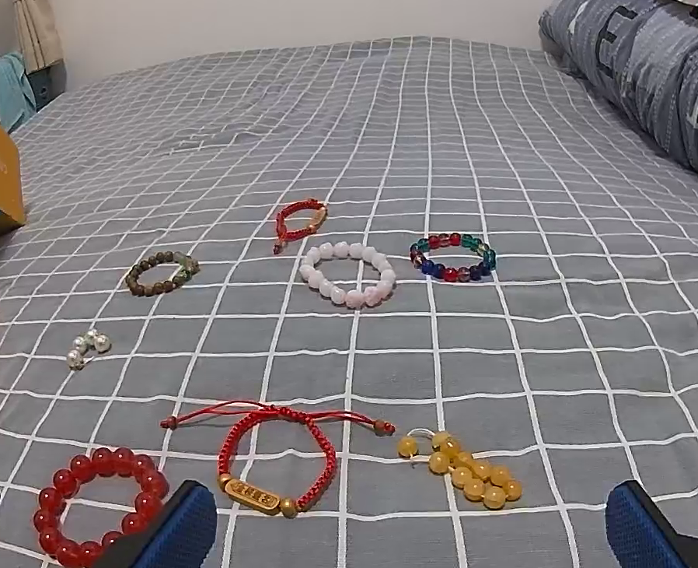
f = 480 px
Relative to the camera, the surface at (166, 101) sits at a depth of 99.1 centimetres.
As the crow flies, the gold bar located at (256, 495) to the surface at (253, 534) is 1.8 centimetres.
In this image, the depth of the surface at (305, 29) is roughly 115.7 centimetres.
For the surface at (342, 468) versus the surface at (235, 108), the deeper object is the surface at (235, 108).
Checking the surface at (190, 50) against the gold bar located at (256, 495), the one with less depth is the gold bar located at (256, 495).
